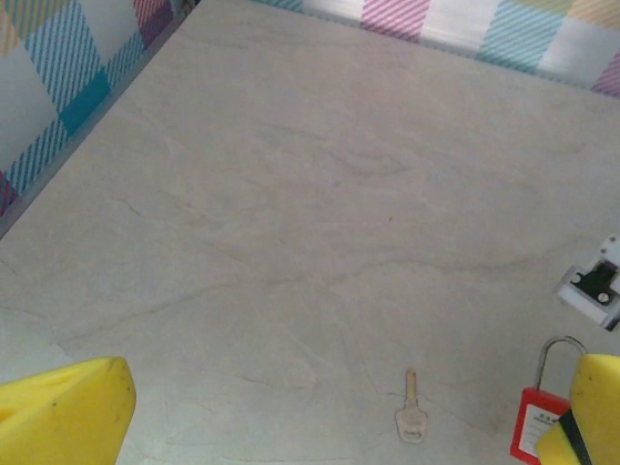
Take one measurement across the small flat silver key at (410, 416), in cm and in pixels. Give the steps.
Actual span ≈ 5.3 cm
Endpoints: (410, 369), (410, 442)
Span in the image = 442 − 369 = 73 px
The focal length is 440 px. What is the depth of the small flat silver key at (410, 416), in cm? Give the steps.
Distance from the camera = focal length × actual span / span in the image = 440 × 5.3 / 73 = 31.9 cm
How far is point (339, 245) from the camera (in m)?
0.405
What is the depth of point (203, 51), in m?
0.537
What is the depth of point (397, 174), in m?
0.467
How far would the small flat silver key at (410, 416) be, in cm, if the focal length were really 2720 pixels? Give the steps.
Distance from the camera = focal length × actual span / span in the image = 2720 × 5.3 / 73 = 197.5 cm
